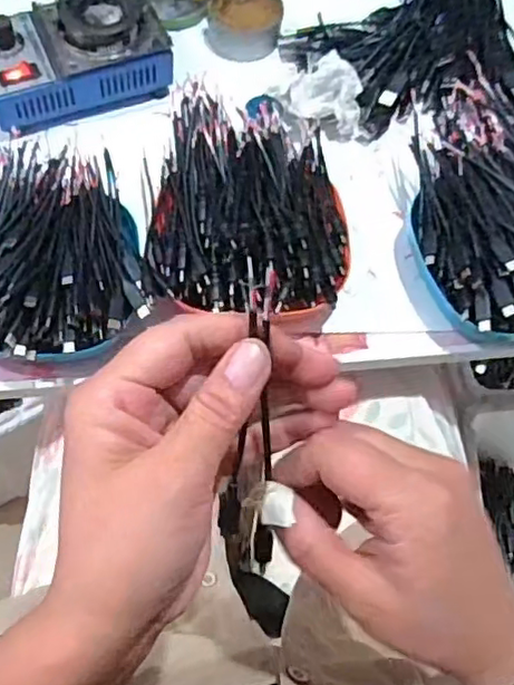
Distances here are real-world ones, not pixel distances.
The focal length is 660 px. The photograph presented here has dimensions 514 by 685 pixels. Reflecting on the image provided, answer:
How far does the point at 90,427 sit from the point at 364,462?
10.3 centimetres

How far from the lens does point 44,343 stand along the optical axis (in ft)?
1.358

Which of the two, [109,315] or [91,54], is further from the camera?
[91,54]

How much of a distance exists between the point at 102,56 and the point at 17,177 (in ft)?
0.489

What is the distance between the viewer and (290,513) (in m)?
0.258

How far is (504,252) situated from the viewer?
1.536 ft

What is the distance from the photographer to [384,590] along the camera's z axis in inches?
9.98

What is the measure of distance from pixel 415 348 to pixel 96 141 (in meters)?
0.280

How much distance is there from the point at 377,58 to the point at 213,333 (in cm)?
45.5

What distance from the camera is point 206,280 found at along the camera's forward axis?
17.46 inches

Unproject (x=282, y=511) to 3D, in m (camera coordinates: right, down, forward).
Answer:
(0.009, 0.068, 0.258)

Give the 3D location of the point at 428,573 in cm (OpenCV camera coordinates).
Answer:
(6.4, 8.9, 25.1)

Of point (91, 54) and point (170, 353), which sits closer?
point (170, 353)

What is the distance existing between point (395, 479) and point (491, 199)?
0.303 m

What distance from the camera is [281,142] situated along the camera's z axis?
520 millimetres

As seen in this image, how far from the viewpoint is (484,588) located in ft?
0.850

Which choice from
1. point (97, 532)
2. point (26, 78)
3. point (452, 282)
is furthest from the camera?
point (26, 78)

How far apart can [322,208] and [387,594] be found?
1.031 ft

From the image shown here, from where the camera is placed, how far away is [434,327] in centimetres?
49.7

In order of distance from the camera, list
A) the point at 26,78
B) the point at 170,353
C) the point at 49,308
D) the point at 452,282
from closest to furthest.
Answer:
1. the point at 170,353
2. the point at 49,308
3. the point at 452,282
4. the point at 26,78

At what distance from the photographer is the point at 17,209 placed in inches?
17.90

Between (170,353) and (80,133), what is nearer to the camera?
(170,353)

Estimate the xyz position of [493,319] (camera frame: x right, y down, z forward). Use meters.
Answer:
(0.150, -0.011, 0.462)
